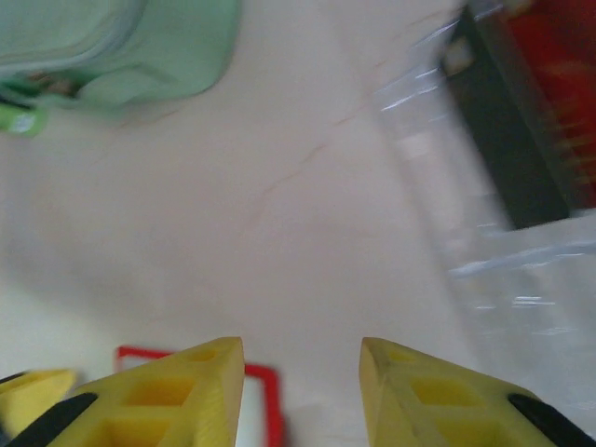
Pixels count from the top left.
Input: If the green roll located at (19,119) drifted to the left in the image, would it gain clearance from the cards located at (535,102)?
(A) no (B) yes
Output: B
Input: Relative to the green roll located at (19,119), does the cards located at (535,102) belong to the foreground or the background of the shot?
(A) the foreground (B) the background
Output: A
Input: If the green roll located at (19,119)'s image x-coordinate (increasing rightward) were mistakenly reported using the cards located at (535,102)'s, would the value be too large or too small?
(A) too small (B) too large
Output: B
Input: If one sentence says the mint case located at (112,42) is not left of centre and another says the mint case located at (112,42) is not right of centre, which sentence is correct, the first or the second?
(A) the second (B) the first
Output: A
